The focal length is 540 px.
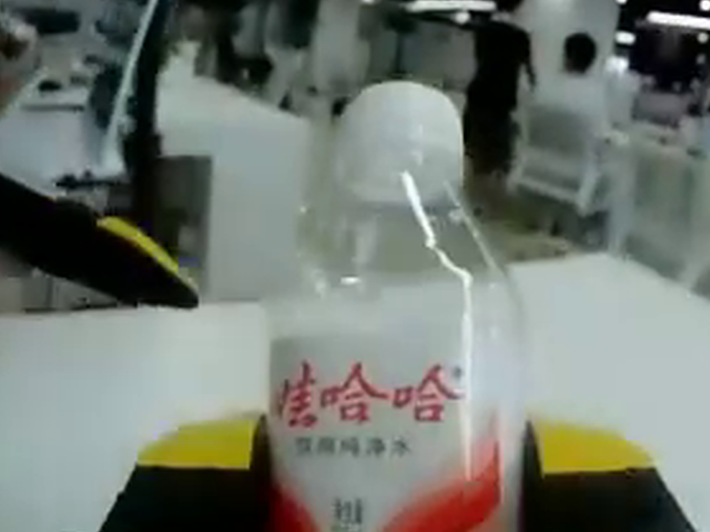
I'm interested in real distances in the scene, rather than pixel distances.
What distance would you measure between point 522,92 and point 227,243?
1814mm

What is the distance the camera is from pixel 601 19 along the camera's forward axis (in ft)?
14.39

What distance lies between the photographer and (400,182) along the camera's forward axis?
123 millimetres

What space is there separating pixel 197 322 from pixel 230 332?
0.140 feet

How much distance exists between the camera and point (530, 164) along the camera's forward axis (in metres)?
2.88

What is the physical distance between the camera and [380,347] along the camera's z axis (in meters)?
0.09

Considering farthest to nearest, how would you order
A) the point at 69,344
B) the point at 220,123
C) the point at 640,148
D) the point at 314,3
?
the point at 314,3
the point at 640,148
the point at 220,123
the point at 69,344

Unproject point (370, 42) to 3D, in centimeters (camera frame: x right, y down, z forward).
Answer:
(13.4, -218.5, 497.3)

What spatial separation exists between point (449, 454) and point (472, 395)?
0.44 inches

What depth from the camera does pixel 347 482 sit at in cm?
8.7

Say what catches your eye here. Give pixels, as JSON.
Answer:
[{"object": "clear water bottle", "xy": [395, 324]}]

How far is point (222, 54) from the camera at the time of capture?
4.83 meters

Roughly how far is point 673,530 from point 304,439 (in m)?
0.06

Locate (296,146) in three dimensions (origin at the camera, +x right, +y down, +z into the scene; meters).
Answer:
(-0.226, -0.452, 2.019)

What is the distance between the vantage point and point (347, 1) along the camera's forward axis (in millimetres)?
4799

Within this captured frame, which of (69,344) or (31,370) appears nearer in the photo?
(31,370)

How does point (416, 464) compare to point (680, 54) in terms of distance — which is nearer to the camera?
point (416, 464)

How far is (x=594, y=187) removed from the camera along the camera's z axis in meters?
2.75
